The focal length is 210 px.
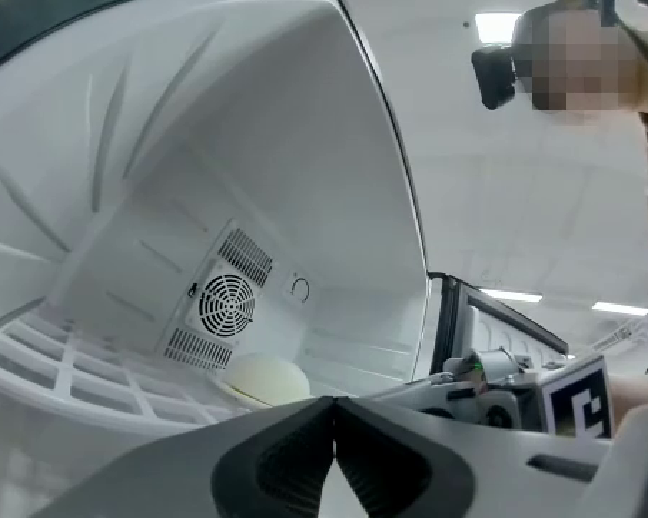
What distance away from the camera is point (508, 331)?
0.31m

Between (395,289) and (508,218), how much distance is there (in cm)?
331.8

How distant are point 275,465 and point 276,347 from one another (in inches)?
11.69

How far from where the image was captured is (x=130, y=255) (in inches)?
6.96

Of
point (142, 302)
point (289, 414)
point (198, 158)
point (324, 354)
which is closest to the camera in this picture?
point (289, 414)

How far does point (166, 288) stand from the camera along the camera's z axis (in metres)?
0.20

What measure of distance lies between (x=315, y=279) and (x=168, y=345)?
0.873 feet

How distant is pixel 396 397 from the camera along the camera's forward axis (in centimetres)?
14.0

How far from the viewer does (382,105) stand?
0.15m

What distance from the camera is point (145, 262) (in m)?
0.19

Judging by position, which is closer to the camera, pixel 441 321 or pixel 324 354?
pixel 441 321

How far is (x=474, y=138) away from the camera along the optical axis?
203.0cm

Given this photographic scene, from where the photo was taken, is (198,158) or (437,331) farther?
(437,331)

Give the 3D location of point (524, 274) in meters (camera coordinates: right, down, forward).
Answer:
(3.182, 0.121, 2.707)

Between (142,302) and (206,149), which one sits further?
(206,149)

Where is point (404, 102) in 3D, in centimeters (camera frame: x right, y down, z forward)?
(83.7, -171.0, 204.8)

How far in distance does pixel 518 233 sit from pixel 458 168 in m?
1.40

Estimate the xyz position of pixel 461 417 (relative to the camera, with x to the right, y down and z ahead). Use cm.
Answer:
(10.5, 11.6, 11.9)

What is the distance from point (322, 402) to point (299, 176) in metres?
0.21

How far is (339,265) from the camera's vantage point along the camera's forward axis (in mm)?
350

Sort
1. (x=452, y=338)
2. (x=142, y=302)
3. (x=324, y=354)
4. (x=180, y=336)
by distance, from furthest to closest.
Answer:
(x=324, y=354), (x=452, y=338), (x=180, y=336), (x=142, y=302)

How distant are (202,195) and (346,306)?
0.935ft

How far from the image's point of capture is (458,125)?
2.01 meters
